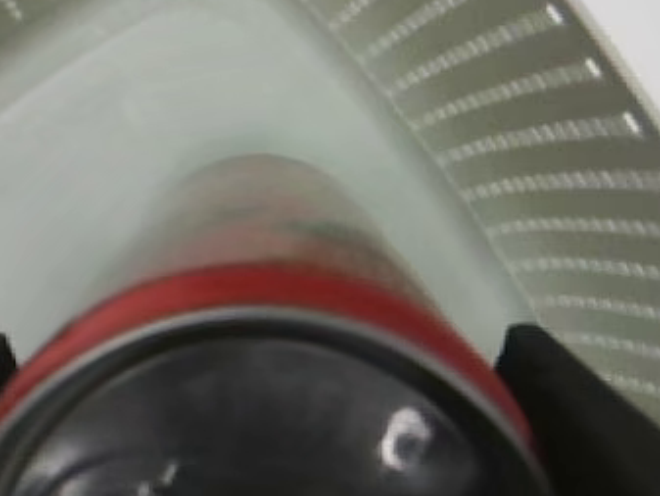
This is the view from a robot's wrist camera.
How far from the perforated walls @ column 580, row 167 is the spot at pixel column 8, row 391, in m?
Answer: Around 0.136 m.
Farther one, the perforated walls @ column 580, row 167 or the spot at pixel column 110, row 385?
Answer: The perforated walls @ column 580, row 167.
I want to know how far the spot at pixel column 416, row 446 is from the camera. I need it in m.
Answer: Around 0.083 m.
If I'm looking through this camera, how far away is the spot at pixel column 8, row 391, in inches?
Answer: Around 3.4 in.
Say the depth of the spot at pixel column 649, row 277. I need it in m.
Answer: Around 0.198 m.
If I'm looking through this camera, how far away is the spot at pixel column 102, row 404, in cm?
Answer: Around 8.1 cm.
